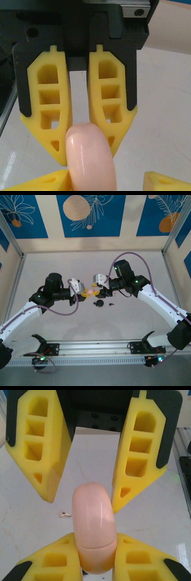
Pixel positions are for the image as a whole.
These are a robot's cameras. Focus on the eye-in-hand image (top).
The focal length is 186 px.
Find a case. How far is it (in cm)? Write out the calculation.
Location: (91, 175)
Opposite edges: (70, 174), (114, 167)
Size in pixels = √((114 − 70)² + (174 − 167)²) = 45 px
Actual size ≈ 2.0 cm
Distance from the camera = focal length × actual size / size in pixels = 186 × 2.0 / 45 = 8.3 cm
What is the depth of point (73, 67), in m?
0.14
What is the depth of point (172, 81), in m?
0.55
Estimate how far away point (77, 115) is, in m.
0.43
